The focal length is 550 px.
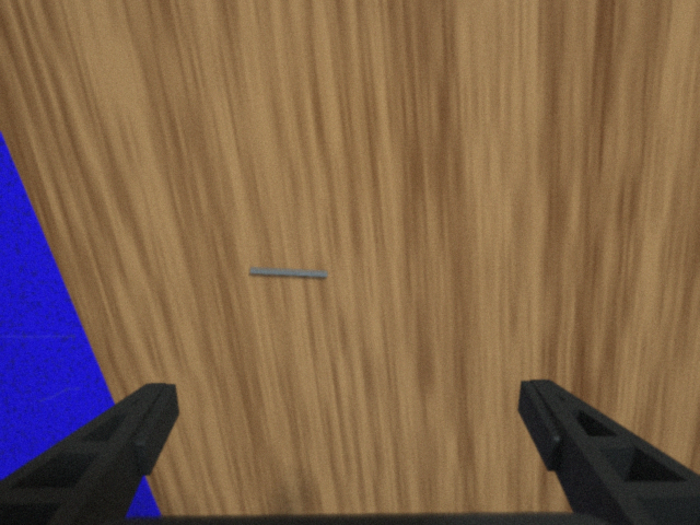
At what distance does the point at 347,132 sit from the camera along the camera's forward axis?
10.86 inches

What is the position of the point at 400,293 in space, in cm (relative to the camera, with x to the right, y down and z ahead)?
(2.8, 1.7, 30.8)

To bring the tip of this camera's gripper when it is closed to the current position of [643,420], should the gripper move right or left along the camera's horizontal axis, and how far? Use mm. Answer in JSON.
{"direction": "right", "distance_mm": 182}

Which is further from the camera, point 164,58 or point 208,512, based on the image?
point 208,512

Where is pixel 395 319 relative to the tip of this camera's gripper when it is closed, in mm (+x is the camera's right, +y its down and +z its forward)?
(26, 2, 188)

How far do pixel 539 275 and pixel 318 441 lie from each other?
0.166m

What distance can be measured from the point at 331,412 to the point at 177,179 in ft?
0.535

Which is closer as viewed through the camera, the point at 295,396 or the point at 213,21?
the point at 213,21

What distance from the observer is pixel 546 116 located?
27.5 cm

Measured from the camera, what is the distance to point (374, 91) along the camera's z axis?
26.9 cm

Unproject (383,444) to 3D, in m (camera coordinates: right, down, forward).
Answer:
(0.021, 0.114, 0.345)

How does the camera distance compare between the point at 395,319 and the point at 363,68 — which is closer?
the point at 363,68

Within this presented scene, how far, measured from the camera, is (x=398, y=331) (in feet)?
1.039

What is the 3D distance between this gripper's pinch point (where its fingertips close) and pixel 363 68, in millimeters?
186

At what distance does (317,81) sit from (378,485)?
250 mm

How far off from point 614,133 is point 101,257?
10.80 inches

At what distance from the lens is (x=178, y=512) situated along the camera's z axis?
361 millimetres

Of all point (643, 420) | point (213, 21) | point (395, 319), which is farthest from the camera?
point (643, 420)

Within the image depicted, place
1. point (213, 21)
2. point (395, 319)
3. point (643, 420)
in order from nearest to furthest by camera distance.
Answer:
point (213, 21), point (395, 319), point (643, 420)

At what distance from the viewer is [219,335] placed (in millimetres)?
315

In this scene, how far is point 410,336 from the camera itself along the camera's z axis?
31.8cm

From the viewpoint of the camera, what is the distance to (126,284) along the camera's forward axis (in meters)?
0.303

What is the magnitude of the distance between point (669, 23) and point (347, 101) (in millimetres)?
156

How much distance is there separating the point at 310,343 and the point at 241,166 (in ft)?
0.353

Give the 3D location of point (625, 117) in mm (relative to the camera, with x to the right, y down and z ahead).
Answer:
(137, -72, 276)

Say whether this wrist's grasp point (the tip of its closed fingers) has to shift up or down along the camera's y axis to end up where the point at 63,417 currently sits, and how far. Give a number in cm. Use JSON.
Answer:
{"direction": "down", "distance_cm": 6.2}

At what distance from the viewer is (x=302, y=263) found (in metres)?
0.300
